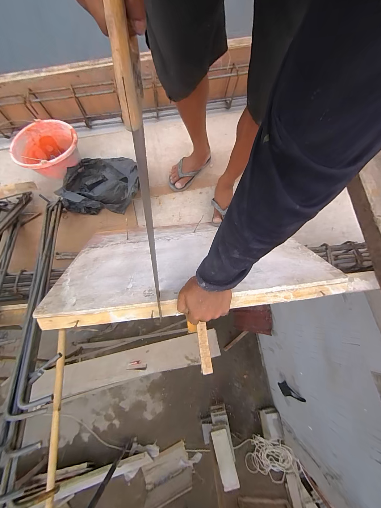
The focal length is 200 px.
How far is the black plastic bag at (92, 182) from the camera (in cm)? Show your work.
Opposite edges: (55, 191), (137, 191)
Real span ≈ 33.6 cm
Apparent span = 137 − 55 = 82 px
Depth = focal length × real span ÷ apparent span = 200 × 33.6 ÷ 82 = 82.0 cm
